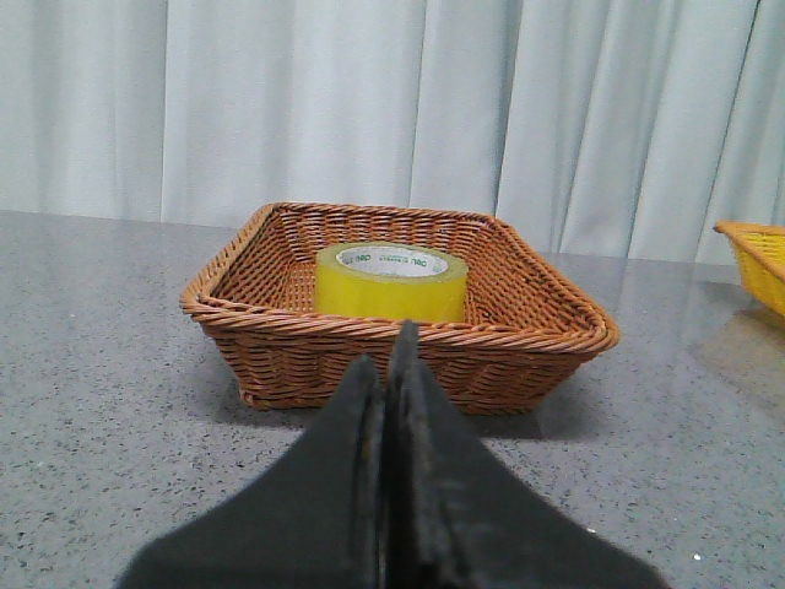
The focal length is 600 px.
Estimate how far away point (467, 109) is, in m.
0.759
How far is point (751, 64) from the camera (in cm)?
76.0
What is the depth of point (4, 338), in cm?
41.2
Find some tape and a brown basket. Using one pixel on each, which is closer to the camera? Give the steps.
Tape: pixel (369, 279), depth ≈ 38.7 cm
Brown basket: pixel (530, 330), depth ≈ 31.9 cm
Compare the depths: 31.9 < 38.7
Answer: brown basket
